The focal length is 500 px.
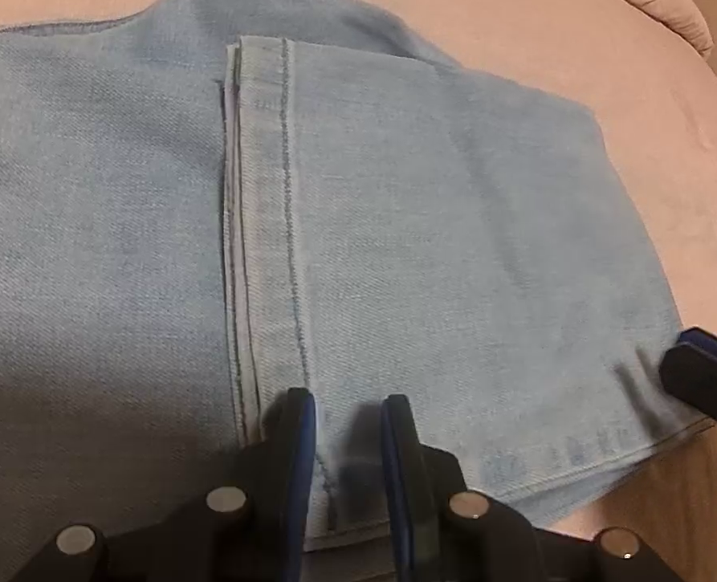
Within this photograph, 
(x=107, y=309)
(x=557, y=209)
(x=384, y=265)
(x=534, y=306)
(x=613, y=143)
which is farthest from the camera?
(x=613, y=143)

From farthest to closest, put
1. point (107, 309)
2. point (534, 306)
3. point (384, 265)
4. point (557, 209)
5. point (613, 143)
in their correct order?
point (613, 143) → point (557, 209) → point (534, 306) → point (384, 265) → point (107, 309)

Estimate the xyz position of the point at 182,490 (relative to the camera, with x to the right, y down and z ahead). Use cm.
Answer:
(-3.8, 4.4, 9.6)

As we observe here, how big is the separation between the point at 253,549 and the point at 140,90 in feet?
0.411

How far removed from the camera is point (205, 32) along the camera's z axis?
142 mm

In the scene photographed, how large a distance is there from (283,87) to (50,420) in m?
0.109

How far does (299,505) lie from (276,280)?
5.9 cm

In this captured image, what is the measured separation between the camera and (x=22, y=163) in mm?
105

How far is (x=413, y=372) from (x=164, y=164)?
8.7 cm

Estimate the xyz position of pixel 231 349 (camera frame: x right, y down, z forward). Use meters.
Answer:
(-0.030, 0.014, 0.113)

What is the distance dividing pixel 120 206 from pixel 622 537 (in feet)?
0.431

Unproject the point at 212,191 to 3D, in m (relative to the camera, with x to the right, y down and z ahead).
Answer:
(-0.039, -0.027, 0.127)

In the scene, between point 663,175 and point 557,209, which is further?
point 663,175

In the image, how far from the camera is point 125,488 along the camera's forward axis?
91mm

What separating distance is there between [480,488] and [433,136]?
10.9cm

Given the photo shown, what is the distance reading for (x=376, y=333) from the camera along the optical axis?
12.5cm

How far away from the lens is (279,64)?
137 millimetres

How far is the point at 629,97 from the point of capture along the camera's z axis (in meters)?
0.341

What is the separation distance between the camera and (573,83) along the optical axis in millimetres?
297

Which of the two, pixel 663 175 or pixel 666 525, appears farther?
pixel 663 175

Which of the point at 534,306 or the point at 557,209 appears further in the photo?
the point at 557,209

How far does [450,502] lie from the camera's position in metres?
0.076

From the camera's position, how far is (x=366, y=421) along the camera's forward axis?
0.115 metres
